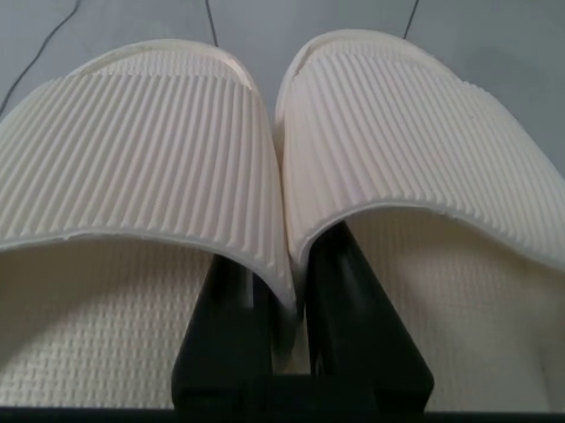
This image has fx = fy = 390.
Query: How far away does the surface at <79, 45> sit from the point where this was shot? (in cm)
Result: Approximately 93.6 centimetres
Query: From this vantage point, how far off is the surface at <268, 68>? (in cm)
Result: Approximately 47.8 centimetres
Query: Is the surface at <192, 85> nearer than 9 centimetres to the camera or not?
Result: Nope
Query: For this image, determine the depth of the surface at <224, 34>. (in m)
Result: Approximately 0.501 metres
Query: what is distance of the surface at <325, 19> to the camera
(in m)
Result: Approximately 0.339 metres
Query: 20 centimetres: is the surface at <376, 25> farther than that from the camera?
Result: Yep
